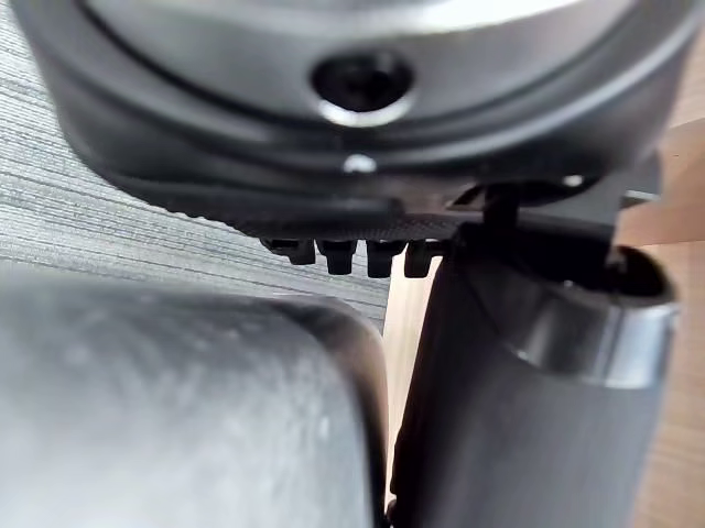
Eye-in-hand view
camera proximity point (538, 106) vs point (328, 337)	point (538, 106)
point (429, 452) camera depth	2.4 inches
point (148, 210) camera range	16.1 inches
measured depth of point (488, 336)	1.9 inches
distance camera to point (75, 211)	14.7 inches
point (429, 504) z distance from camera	2.4 inches
